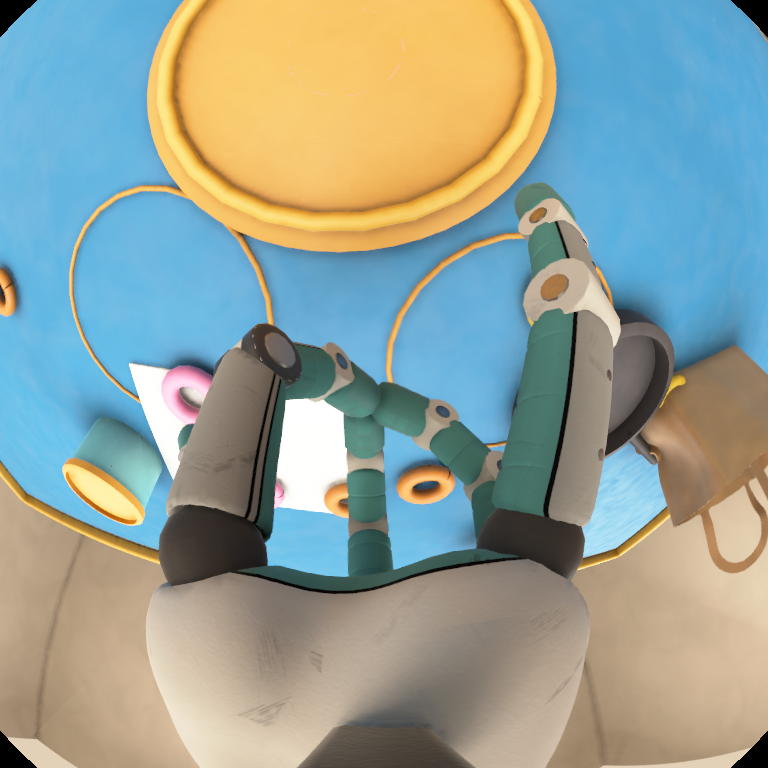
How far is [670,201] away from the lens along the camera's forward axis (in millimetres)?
136

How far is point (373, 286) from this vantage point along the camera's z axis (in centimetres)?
18.3

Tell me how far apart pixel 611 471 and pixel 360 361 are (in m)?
0.384

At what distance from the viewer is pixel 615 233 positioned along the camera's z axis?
15.8 centimetres

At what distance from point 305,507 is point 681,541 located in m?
2.352

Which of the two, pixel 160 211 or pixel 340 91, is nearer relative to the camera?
pixel 340 91

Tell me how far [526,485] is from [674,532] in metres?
2.444

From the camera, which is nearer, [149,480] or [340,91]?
[340,91]

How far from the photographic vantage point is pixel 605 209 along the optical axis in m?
0.149

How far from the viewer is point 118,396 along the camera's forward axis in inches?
8.75

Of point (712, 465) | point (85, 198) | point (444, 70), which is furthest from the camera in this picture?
point (712, 465)

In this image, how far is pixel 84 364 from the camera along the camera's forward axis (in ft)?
0.646

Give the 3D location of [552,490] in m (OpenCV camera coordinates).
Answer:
(0.025, 0.016, 0.040)

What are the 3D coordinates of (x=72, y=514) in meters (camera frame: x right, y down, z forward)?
(-0.724, 0.303, 0.416)

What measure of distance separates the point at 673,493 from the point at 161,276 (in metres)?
0.528

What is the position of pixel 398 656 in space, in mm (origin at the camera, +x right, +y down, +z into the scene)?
(2, 29, 25)

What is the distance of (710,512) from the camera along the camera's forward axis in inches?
39.93

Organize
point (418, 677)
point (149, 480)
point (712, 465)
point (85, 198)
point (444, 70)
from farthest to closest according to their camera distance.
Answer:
point (149, 480) > point (712, 465) > point (85, 198) > point (444, 70) > point (418, 677)

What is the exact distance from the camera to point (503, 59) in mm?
86

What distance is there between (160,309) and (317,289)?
0.119 metres

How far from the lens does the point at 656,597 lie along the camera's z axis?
46.50 inches

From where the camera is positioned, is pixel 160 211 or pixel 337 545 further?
pixel 337 545

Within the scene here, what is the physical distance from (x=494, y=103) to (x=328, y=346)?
0.146m
